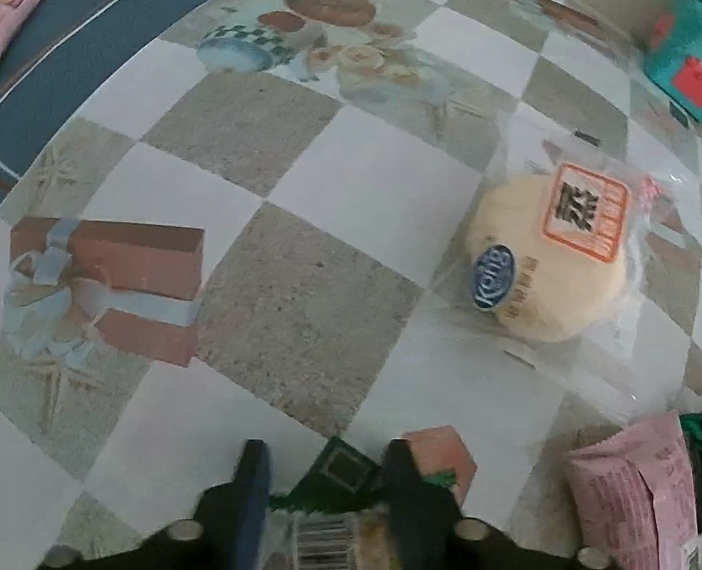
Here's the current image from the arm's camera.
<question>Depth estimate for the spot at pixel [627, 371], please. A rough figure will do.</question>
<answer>About 15 cm.</answer>
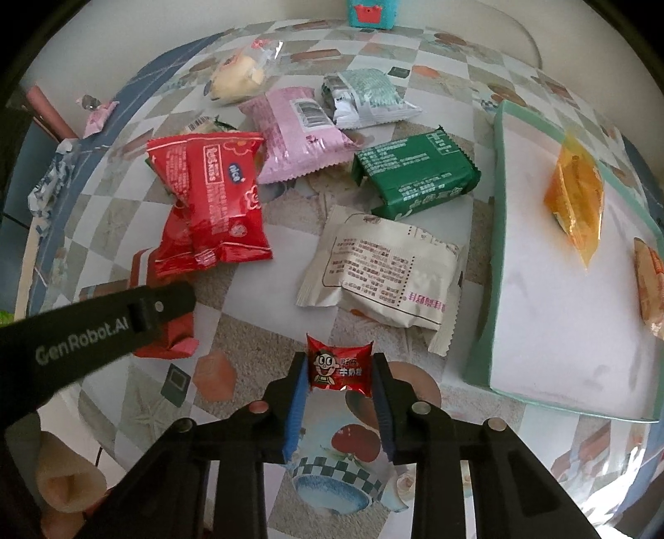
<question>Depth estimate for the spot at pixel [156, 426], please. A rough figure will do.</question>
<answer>About 13 cm.</answer>
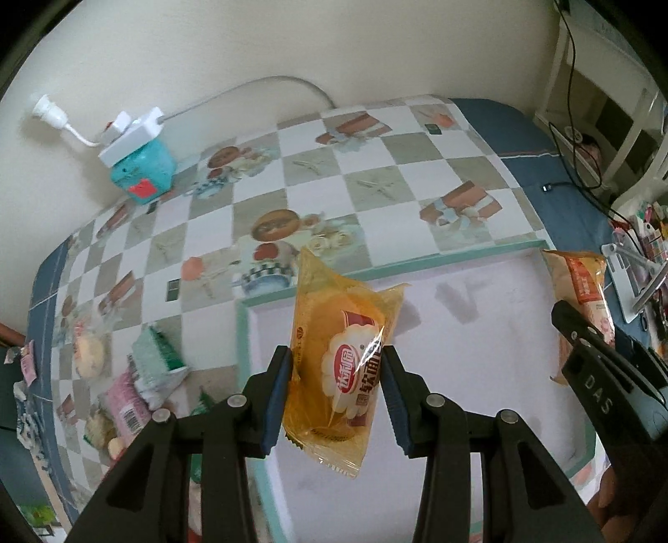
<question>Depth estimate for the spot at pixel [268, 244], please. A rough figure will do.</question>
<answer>About 25 cm.</answer>
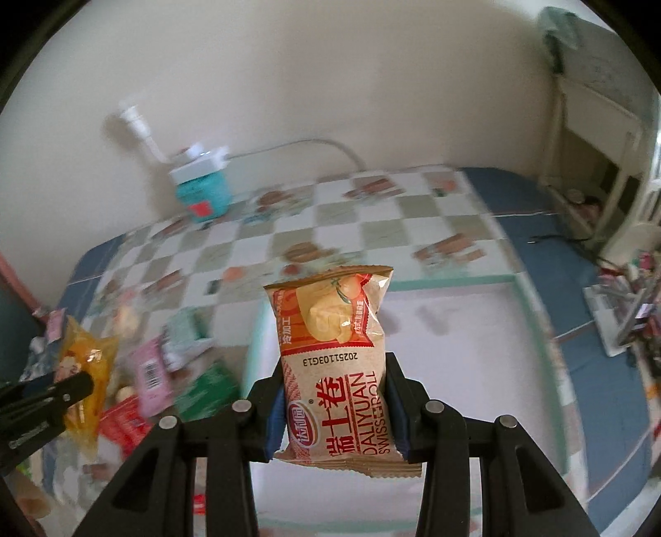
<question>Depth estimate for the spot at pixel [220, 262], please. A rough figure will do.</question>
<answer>About 36 cm.</answer>
